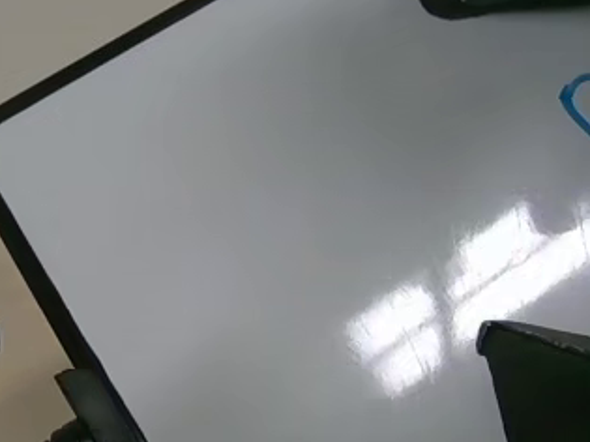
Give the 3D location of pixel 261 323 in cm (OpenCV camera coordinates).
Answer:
(-0.8, 2.3, 16.2)

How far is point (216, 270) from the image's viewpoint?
0.17m

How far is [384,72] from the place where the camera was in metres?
0.19

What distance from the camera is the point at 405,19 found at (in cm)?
19.7

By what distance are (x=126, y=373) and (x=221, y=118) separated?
0.218ft

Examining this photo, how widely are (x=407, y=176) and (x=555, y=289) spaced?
40 mm

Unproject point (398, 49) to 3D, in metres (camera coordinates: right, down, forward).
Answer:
(0.025, -0.042, 0.193)

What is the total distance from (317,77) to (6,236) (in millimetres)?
85

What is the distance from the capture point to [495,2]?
193mm

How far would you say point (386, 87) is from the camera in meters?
0.19

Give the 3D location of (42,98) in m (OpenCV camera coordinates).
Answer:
(-0.064, -0.031, 0.183)

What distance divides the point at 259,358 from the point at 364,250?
34 mm

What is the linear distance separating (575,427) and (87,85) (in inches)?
5.57

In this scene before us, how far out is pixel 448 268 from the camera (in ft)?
0.56

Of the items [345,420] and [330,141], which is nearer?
[345,420]

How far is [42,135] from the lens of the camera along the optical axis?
179 millimetres

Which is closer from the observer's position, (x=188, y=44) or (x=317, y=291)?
(x=317, y=291)

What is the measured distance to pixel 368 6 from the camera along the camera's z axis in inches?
7.80

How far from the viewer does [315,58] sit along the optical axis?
0.19 m

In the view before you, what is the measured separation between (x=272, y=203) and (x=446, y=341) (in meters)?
0.05
